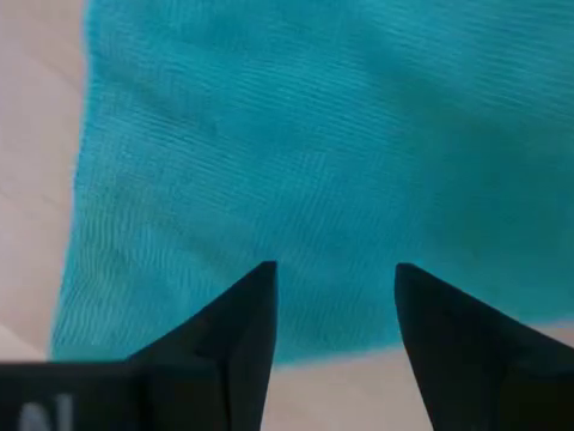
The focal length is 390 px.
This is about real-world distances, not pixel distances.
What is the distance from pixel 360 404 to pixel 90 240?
11.4 centimetres

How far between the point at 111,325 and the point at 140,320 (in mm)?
11

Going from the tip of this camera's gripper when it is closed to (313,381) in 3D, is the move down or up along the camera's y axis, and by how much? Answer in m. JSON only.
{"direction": "down", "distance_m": 0.043}

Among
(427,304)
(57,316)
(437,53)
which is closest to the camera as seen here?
(427,304)

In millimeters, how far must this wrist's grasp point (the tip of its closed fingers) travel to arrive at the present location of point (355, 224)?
22

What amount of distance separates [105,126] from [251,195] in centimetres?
4.8

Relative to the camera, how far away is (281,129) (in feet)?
0.377

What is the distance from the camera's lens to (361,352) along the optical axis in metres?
0.138

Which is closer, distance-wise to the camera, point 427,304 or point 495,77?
point 427,304

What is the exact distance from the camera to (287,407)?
0.490ft

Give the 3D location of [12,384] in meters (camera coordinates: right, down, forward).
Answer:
(-0.025, 0.016, 0.037)

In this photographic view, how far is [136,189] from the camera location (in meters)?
0.125

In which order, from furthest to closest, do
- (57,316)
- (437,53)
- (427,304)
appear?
1. (57,316)
2. (437,53)
3. (427,304)

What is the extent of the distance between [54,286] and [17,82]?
0.069 meters

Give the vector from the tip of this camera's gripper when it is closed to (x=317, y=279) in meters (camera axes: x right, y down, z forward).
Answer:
(-0.006, 0.003, 0.021)

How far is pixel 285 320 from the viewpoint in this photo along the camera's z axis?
0.134 metres

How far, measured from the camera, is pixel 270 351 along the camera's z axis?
0.300 ft

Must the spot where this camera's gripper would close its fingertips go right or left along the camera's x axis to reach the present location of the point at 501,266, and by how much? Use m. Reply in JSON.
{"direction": "right", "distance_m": 0.053}

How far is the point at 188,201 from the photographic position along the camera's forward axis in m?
0.125

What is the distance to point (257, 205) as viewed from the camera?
0.123 metres

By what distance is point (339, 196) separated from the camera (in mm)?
121

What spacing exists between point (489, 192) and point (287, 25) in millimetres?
77

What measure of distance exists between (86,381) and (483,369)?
5.9 centimetres

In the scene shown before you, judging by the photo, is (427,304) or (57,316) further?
(57,316)

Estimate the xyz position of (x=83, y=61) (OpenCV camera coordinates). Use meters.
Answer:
(-0.059, -0.045, 0.116)

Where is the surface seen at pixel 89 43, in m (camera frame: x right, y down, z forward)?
(-0.057, -0.049, 0.114)
